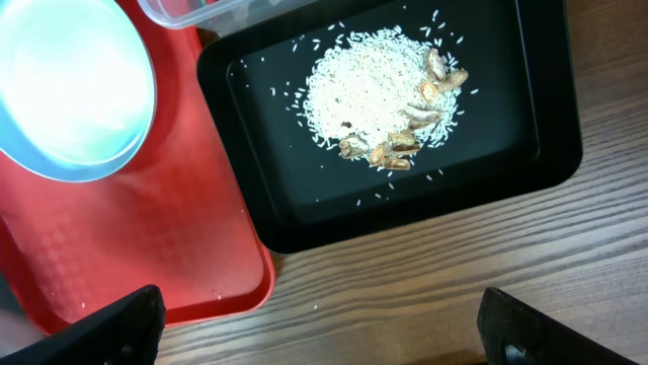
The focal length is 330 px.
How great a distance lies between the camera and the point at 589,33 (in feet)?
0.854

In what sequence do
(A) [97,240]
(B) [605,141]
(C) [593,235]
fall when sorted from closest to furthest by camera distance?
(B) [605,141] < (C) [593,235] < (A) [97,240]

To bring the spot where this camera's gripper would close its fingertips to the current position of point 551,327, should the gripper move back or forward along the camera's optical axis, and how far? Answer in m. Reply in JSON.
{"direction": "back", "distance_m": 0.027}

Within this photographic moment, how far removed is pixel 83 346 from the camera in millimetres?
64

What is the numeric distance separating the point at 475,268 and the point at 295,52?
0.867 feet

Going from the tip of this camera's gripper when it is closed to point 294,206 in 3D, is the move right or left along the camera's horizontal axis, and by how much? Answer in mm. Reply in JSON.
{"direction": "left", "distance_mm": 26}

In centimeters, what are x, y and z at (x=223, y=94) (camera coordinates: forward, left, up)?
(28.4, 8.4, 7.5)

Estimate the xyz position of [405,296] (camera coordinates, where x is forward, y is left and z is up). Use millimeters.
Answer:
(335, -87, -117)

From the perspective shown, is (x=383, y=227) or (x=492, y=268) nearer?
(x=383, y=227)

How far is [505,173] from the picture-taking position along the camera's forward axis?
291mm

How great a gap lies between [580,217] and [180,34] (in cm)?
39.7

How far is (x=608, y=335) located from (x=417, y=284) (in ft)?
0.644

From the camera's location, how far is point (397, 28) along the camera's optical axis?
26.9 cm

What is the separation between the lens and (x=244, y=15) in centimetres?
22.8

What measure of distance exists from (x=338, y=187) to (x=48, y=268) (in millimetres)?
342

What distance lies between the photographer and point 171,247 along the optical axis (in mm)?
344

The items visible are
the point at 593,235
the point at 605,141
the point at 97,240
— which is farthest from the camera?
the point at 97,240

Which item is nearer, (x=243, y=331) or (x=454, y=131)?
(x=454, y=131)

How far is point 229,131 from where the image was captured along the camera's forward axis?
284 millimetres

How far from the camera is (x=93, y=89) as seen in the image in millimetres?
306

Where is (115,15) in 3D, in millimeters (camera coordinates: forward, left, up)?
(286, 180, 146)

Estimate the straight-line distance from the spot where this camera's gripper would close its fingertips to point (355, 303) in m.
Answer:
0.267

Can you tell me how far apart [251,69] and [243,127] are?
5.1 centimetres

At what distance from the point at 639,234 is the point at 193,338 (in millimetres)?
462

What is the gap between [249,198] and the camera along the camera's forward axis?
29.3cm

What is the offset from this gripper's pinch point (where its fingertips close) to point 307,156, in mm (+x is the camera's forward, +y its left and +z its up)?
(210, 12, 58)

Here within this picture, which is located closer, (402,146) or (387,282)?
(402,146)
